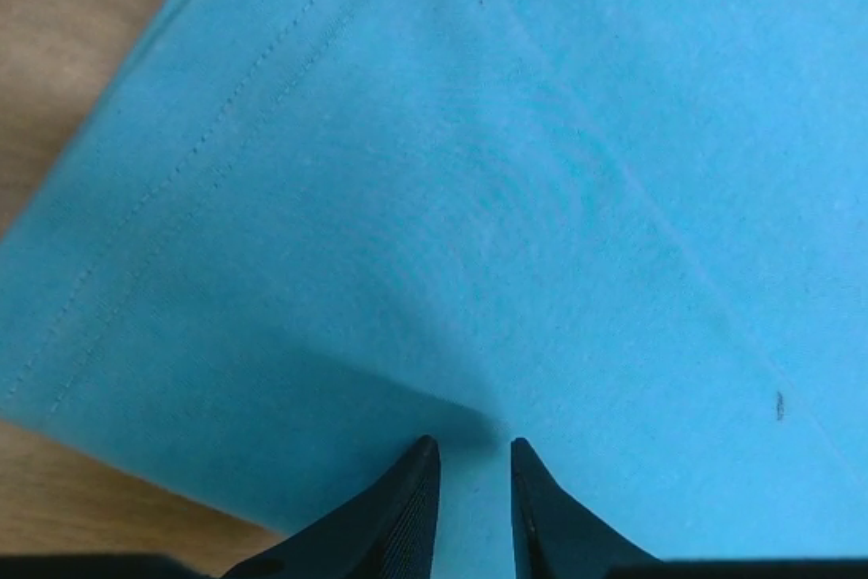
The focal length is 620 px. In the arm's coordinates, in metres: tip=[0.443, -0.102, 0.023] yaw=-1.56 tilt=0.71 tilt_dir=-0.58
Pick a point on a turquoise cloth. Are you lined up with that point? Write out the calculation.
Turquoise cloth: at (670, 237)
Where the gripper would land, going straight down: (458, 442)
Gap right in the image ~ 0.060 m
Gap up in the image ~ 0.048 m
Image right, in the arm's axes = (cos(yaw), sin(yaw)) = (cos(-1.56), sin(-1.56)) = (0.011, -1.000)
Image up, in the arm's axes = (-sin(yaw), cos(yaw)) = (1.000, 0.011)
Move = gap right * image right + gap up * image up = 0.060 * (0.011, -1.000) + 0.048 * (1.000, 0.011) = (0.049, -0.059) m
Goal = tip + move = (0.443, -0.102) + (0.049, -0.059) = (0.492, -0.161) m
Distance to move = sqrt(0.049**2 + (-0.059)**2) = 0.077 m
Lined up (within 0.02 m)? 0.077 >= 0.02, so no
